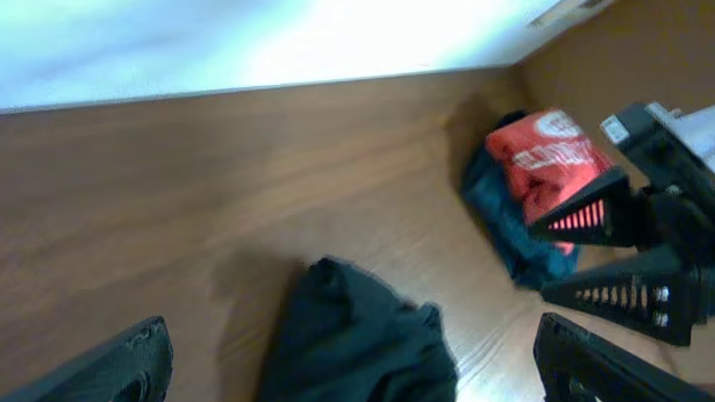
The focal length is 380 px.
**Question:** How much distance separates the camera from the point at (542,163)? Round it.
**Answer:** roughly 55 cm

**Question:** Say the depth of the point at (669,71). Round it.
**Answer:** roughly 69 cm

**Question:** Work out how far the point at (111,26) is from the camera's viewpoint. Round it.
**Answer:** roughly 25 cm

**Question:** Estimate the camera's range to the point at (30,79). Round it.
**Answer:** roughly 26 cm

